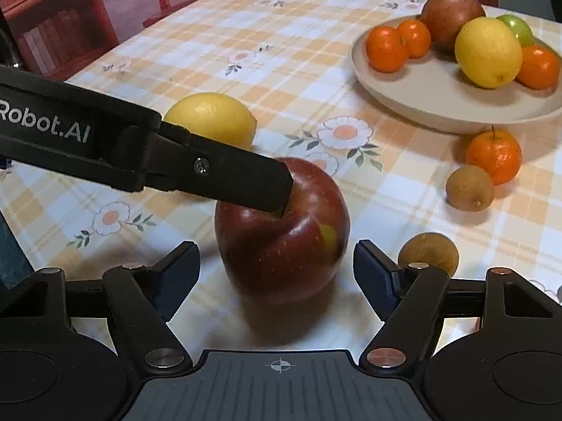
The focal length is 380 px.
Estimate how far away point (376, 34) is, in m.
0.29
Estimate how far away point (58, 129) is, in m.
0.07
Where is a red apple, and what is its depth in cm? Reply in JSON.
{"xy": [282, 226], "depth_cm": 12.9}
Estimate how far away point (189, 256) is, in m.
0.12
